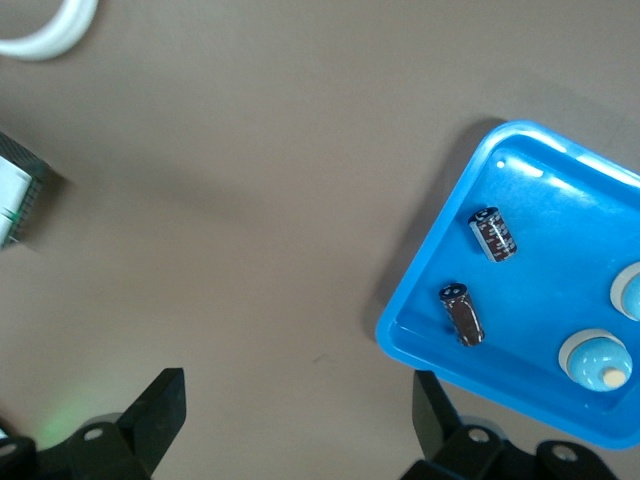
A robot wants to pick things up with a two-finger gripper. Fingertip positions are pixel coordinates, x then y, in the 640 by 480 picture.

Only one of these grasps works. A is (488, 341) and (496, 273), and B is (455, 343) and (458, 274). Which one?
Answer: B

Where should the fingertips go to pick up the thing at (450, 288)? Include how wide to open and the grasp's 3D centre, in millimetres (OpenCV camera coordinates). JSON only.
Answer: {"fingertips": [[437, 318], [481, 301]], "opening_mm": 49, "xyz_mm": [146, 71, 415]}

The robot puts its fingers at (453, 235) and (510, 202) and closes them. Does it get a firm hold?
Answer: Yes

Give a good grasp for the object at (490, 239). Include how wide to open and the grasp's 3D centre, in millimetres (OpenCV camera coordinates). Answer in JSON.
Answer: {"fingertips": [[464, 244], [511, 218]], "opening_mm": 51, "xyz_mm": [165, -13, 386]}

